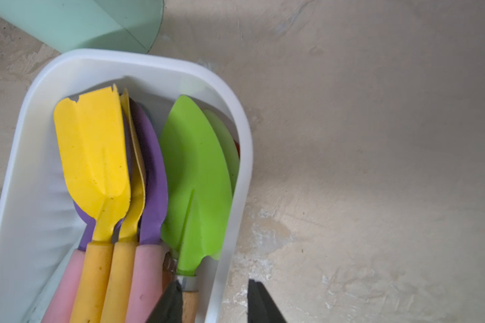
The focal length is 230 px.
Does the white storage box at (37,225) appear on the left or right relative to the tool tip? left
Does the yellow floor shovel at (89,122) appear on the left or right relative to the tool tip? left
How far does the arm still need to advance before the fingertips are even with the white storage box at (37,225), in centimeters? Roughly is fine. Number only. 8
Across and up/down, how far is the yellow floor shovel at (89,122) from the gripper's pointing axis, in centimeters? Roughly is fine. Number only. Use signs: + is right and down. (-9, -4)
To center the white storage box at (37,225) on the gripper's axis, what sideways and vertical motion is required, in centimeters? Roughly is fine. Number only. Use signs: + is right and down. (-14, 3)
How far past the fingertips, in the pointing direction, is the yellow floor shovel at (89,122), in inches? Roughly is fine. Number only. 4
